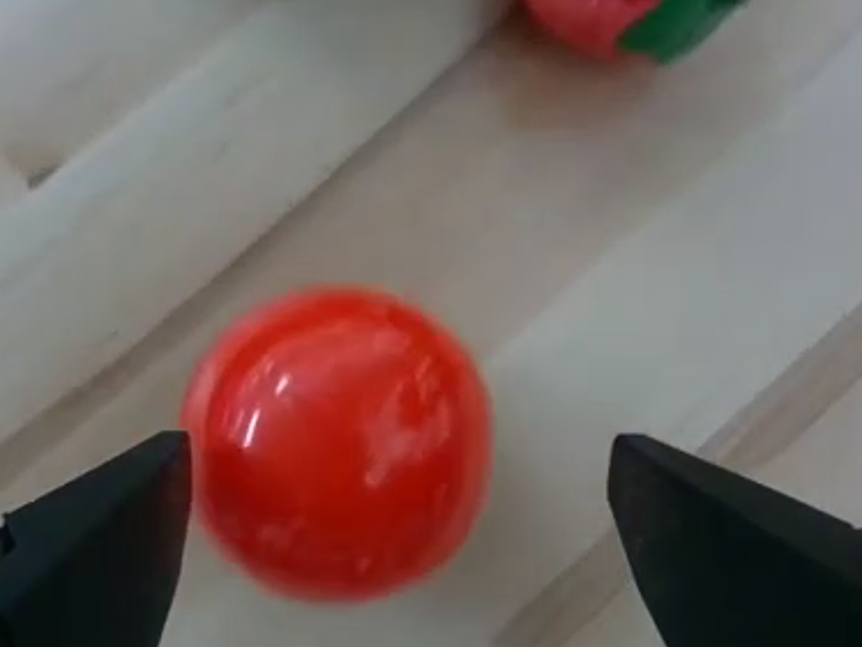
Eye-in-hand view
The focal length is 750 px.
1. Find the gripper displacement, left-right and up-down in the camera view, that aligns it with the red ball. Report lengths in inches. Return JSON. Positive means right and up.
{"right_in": -0.4, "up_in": 0.1}
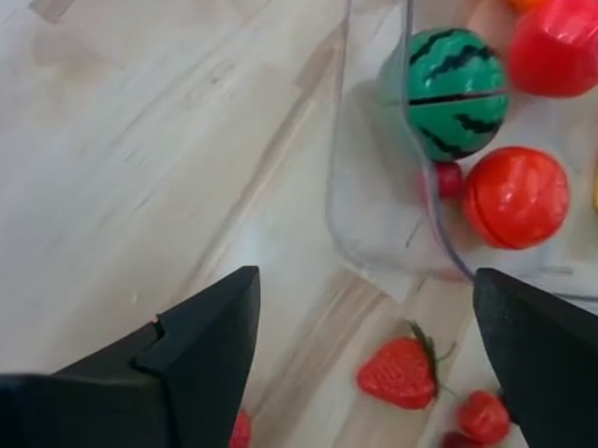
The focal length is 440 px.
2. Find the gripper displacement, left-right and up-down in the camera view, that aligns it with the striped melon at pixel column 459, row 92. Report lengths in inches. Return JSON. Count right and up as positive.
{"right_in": 1.8, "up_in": 1.5}
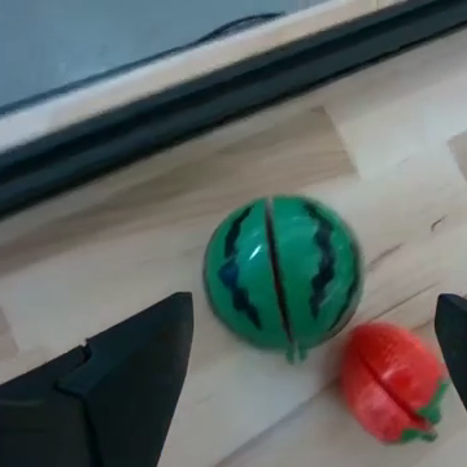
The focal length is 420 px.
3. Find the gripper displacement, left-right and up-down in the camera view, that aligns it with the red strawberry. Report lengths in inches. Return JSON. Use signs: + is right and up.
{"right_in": 1.3, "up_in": -2.1}
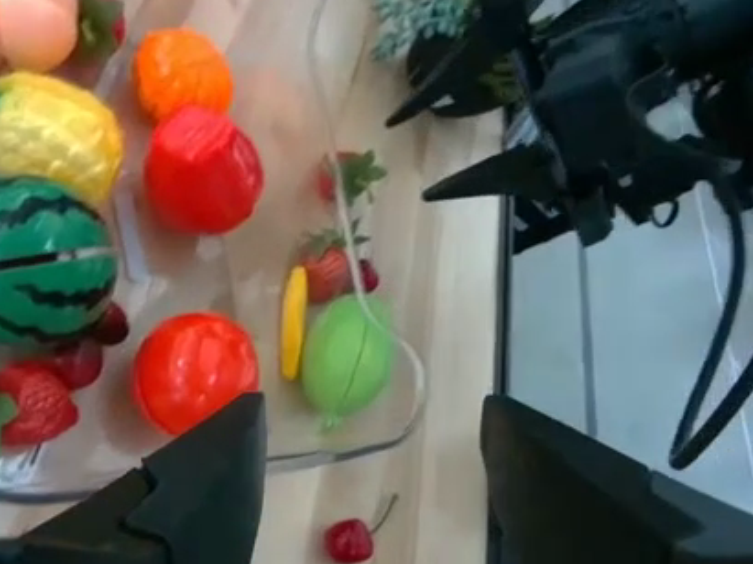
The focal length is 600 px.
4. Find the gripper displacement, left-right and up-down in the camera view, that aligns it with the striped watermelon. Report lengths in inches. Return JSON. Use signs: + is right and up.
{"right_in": -4.2, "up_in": 0.3}
